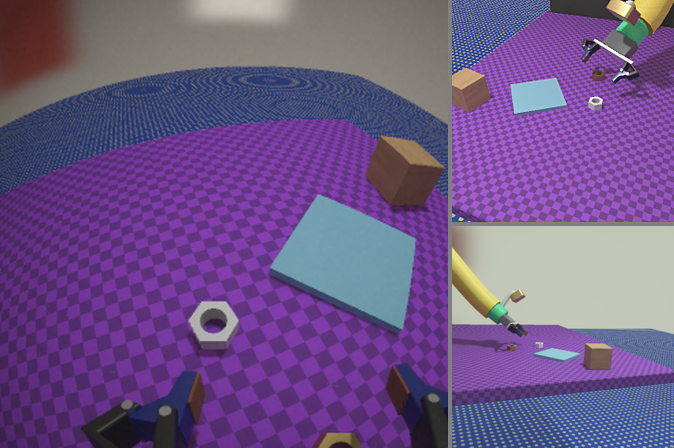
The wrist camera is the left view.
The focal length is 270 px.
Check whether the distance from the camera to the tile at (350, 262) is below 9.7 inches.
Yes.
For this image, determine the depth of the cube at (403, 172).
The cube at (403, 172) sits about 8.5 inches away.
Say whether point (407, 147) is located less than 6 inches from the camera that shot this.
No.
